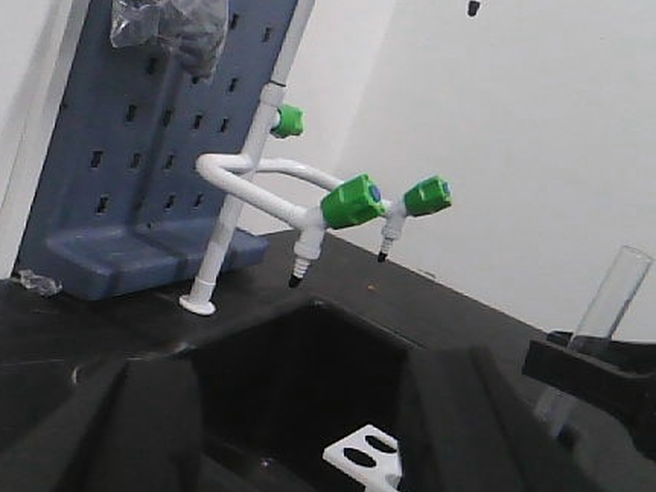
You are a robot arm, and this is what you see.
pixel x=475, y=358 vs pixel x=446, y=81, which is further away
pixel x=446, y=81
What's the range from the camera to pixel x=181, y=250 in metres?
0.91
Which of pixel x=349, y=256 and pixel x=17, y=376 is at the greater distance from the camera?
pixel x=349, y=256
Compute the depth of pixel x=591, y=217 in camera coordinates. In metres, please.
1.36
